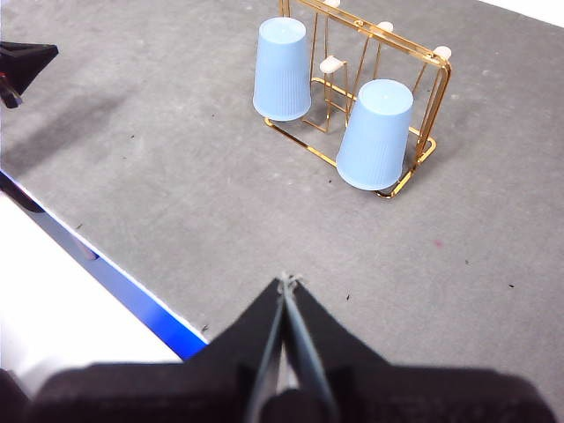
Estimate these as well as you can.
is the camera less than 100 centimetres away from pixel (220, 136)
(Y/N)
Y.

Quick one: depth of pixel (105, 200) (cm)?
52.2 centimetres.

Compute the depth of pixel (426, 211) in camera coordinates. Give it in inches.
19.9 inches.

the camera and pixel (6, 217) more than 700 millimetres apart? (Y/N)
N.

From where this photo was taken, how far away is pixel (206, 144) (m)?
0.571 metres.

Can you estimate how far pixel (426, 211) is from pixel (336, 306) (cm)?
17.3 centimetres.

